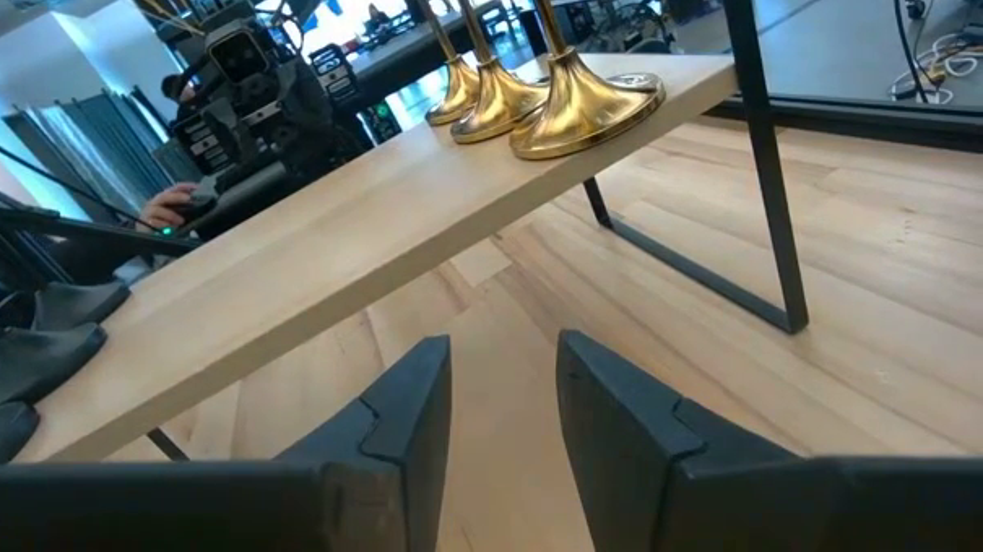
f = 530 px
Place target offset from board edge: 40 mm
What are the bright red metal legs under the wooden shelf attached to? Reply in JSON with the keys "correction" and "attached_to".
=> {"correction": "The metal legs are black, not bright red.", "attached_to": "the light wooden board"}
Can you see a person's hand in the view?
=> Yes, a hand is visible on the left side, holding something dark.
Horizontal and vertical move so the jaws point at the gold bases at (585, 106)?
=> Right 38 millimeters, up 41 millimeters
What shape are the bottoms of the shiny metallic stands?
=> Round and flared, like a trumpet's bell.
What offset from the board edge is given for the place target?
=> The place target's offset from the board edge is 40 mm.
